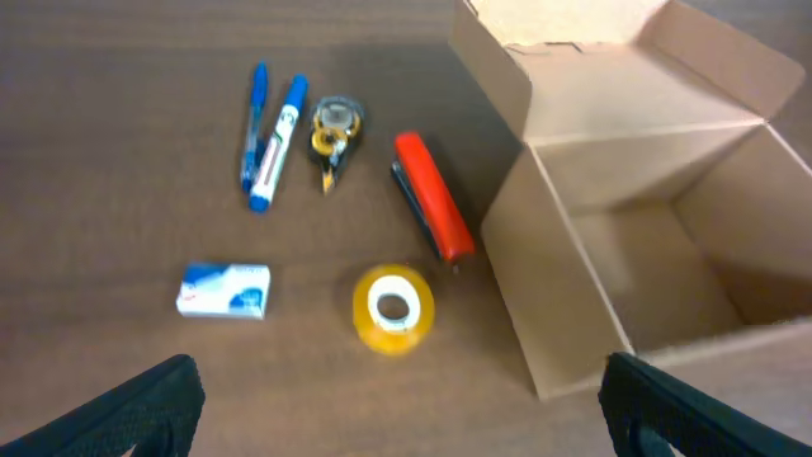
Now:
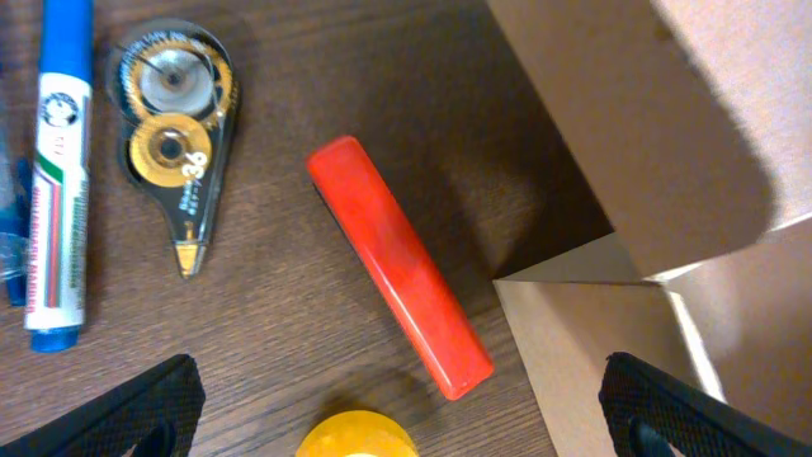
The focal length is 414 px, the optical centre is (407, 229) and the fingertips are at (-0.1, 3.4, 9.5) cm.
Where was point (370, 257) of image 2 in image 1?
[417, 177]
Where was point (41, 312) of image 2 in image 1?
[260, 186]
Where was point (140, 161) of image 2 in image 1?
[315, 142]
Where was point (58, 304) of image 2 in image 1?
[268, 184]
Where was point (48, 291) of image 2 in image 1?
[266, 178]
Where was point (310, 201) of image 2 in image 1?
[387, 177]
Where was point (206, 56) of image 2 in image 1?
[351, 109]
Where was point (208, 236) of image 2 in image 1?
[337, 180]
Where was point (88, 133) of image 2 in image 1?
[294, 130]
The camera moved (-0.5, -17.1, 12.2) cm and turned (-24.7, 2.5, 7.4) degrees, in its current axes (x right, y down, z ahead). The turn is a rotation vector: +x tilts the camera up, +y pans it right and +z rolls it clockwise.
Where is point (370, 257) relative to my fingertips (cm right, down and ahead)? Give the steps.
Same point in image 1: (417, 177)
Lens distortion: small
With the camera's turn undone = (417, 177) rotated by (24.7, -2.5, -7.4) degrees = (378, -28)
Parallax in y = -28 - 257 = -285 px
Pixels from centre = -28 - 229 = -257 px
Depth = (focal length * move down - pixels from centre * move ahead) / parallax = (414 * (-17.1) - (-257) * 12.2) / (-285) = (-7079.4 - (-3135.4)) / (-285) = -3944 / (-285) = 13.8 cm
Right of the camera = (x - centre x) * depth / focal length = (370 - 407) * 13.8 / 414 = -1.2 cm
Down from the camera = (y - centre y) * depth / focal length = (257 - 229) * 13.8 / 414 = 0.9 cm
From the fingertips = (right, down, depth) - fingertips = (-1.2, 0.9, 13.8) - (-0.1, 3.4, 9.5) = (-1.1, -2.5, 4.3) cm
Between the fingers? no
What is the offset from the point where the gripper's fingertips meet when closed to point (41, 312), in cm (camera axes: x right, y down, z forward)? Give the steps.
Same point in image 1: (260, 186)
Lens distortion: small
With the camera's turn undone = (260, 186) rotated by (24.7, -2.5, -7.4) degrees = (198, 7)
Parallax in y = 7 - 312 = -305 px
Pixels from centre = 7 - 229 = -222 px
Depth = (focal length * move down - pixels from centre * move ahead) / parallax = (414 * (-17.1) - (-222) * 12.2) / (-305) = (-7079.4 - (-2708.4)) / (-305) = -4371 / (-305) = 14.3 cm
Right of the camera: about -12.8 cm
Down from the camera: about 2.9 cm
From the fingertips = (right, down, depth) - fingertips = (-12.8, 2.9, 14.3) - (-0.1, 3.4, 9.5) = (-12.7, -0.5, 4.8) cm
Between the fingers? no
